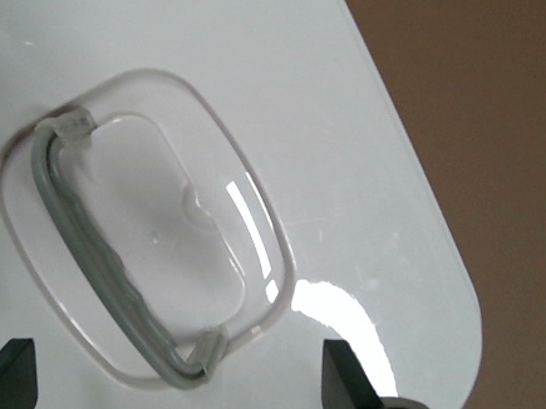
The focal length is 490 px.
Which side of the fingers is the grey handle at (111,264) on, and how far over?
(A) 3.7 cm left
(B) 3.7 cm right
(A) 3.7 cm left
how far in front of the tool tip is the grey handle at (111,264), along the approach
(A) 3.2 cm
(B) 6.6 cm
(B) 6.6 cm
